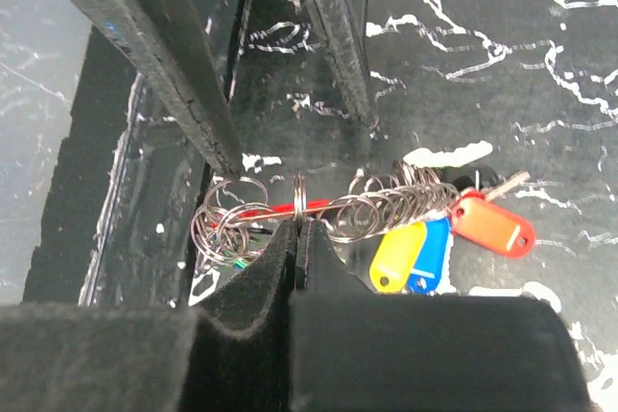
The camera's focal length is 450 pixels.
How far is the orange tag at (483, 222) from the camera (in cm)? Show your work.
True size ≈ 4.7 cm
Edges: (453, 208), (531, 245)
Size in pixels = sqrt((531 - 453)^2 + (245 - 208)^2) = 86 px
Distance = focal length * true size / size in pixels = 450 * 4.7 / 86 = 24.6 cm
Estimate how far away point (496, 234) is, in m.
0.237
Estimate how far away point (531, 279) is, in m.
0.246
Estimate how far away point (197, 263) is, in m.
0.292
